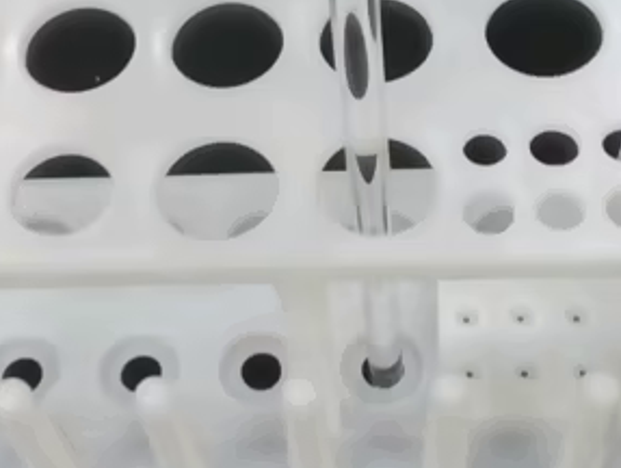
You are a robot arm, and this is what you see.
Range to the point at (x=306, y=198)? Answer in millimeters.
about 233 millimeters
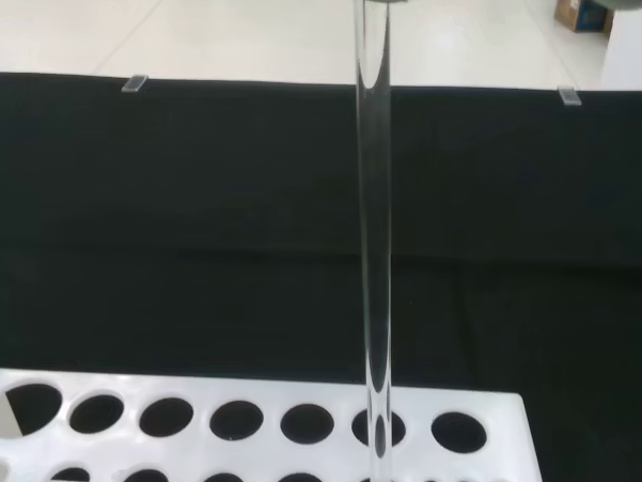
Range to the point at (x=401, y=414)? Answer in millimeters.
about 264 millimeters
